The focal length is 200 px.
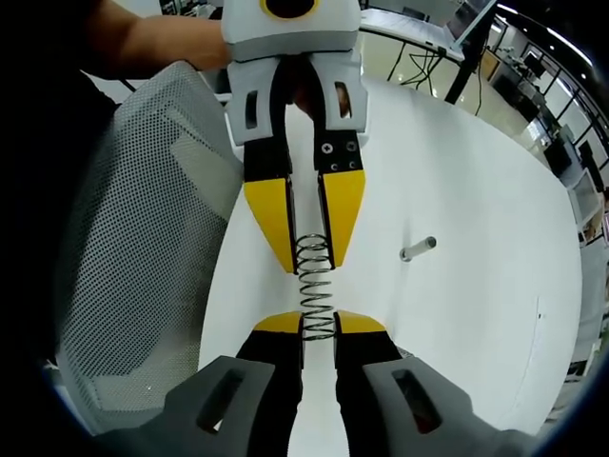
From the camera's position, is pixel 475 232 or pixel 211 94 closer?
pixel 211 94

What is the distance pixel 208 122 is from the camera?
201mm

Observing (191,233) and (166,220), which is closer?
(166,220)

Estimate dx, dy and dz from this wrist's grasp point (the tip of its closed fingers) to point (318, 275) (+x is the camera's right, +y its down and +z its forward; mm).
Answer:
(2, -10, 81)

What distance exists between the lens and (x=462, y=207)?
0.787ft

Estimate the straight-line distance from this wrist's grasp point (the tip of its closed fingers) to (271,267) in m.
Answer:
0.098

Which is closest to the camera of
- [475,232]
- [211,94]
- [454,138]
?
[211,94]

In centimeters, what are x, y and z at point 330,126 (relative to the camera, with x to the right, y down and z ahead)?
(1.0, -5.2, 9.5)

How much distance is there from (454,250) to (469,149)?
0.758 feet

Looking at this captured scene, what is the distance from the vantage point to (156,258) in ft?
0.564

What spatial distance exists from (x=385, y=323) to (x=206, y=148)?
0.294 m

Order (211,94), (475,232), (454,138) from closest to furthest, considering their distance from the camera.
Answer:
(211,94), (475,232), (454,138)

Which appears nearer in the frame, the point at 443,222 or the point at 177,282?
the point at 177,282

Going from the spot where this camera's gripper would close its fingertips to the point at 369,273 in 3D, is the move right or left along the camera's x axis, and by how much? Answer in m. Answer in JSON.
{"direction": "right", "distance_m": 0.058}

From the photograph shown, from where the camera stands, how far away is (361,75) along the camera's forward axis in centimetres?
9.3

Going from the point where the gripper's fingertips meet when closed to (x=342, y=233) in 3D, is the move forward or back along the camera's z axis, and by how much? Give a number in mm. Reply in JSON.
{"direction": "back", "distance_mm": 26}

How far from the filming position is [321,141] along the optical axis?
9.6 centimetres

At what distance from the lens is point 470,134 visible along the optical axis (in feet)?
1.000

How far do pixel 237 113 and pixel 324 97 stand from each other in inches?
1.92

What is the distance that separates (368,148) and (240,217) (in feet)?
0.659

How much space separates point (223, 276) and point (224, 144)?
17.0 centimetres

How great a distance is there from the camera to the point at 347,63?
3.57 inches

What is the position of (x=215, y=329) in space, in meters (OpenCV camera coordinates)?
(-0.107, 0.114, 0.184)

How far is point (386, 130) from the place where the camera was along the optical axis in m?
0.287

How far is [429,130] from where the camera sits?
29.5 centimetres

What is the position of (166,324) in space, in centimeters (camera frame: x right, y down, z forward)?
(-17.8, 11.9, 17.7)

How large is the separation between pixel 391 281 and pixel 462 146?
0.309 meters
